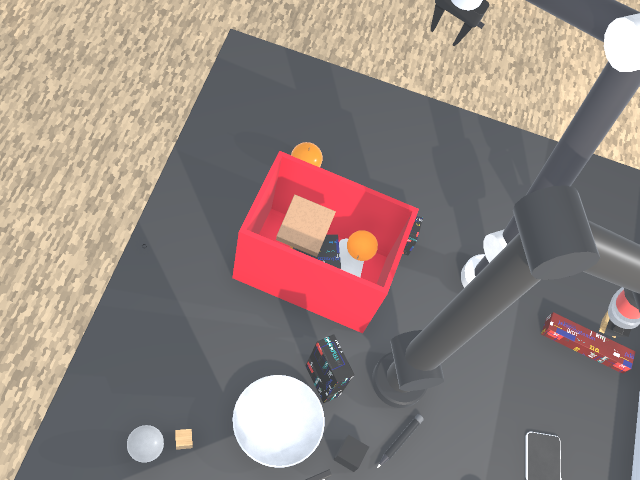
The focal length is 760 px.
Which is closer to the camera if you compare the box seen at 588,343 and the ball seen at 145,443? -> The ball is nearer.
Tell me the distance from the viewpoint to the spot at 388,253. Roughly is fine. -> Close to 5 feet.
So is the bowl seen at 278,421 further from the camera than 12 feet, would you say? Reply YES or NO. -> NO
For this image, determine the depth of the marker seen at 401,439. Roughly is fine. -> About 5 feet from the camera.
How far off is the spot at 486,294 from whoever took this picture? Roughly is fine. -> Looks like 4 feet.
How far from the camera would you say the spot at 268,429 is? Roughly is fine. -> Its depth is about 5 feet.
